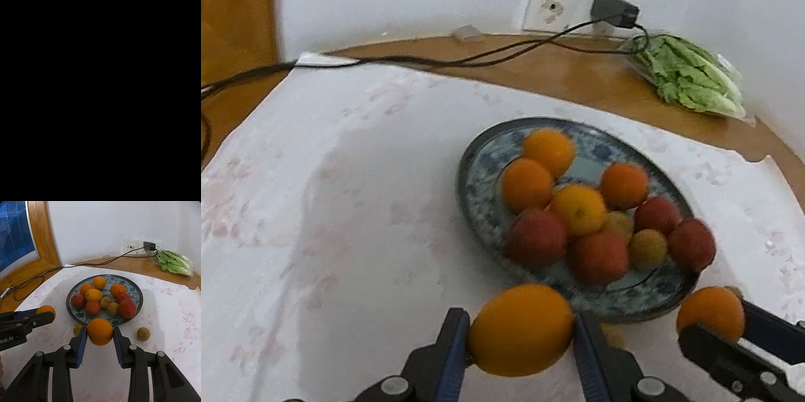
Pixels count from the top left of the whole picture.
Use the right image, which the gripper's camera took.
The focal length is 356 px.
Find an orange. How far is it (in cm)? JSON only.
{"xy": [521, 330], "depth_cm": 11.0}
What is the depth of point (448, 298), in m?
0.177
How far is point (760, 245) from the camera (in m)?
0.279
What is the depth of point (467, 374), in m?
0.155
